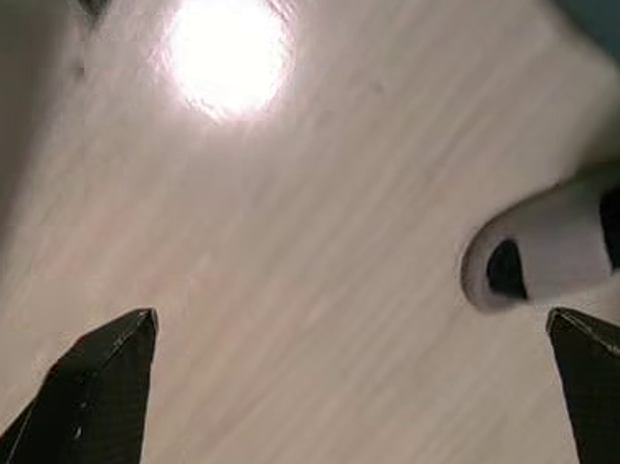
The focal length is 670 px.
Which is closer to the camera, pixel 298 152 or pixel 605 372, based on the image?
pixel 605 372

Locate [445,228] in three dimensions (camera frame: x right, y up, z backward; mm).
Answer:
(126, 3, -628)

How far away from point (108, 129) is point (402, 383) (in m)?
0.371

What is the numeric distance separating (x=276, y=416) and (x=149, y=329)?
1.867 ft

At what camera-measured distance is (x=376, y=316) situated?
64.1 centimetres

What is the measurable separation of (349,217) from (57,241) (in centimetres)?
25.5

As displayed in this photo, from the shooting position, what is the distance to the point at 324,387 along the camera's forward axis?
0.654 meters

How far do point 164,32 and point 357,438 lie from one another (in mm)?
430

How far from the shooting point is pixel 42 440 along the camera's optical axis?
7.4 centimetres

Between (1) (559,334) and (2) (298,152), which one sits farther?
(2) (298,152)

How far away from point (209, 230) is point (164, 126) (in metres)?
0.097

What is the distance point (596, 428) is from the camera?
0.097 m

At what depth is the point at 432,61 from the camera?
58.1 cm

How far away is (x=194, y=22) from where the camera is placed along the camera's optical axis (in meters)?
0.540

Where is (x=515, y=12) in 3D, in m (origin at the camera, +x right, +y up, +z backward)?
(0.176, 0.189, -0.581)

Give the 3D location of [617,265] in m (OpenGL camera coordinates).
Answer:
(0.264, -0.029, -0.578)

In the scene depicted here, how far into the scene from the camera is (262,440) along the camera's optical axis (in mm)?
657

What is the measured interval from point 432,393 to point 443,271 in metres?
0.133

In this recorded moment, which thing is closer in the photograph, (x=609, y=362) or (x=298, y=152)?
(x=609, y=362)

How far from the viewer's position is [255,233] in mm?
594

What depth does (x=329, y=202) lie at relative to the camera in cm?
60.1
